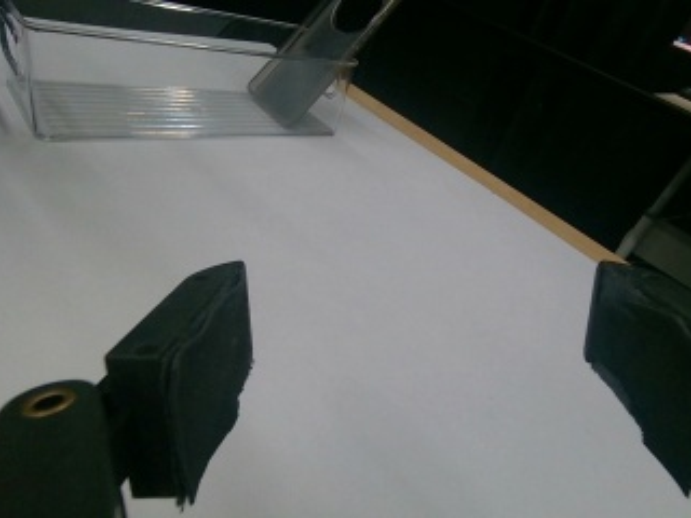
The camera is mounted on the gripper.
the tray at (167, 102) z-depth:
14.3 inches.
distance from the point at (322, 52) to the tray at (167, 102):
6.2 inches.
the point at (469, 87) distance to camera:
59.9 inches.
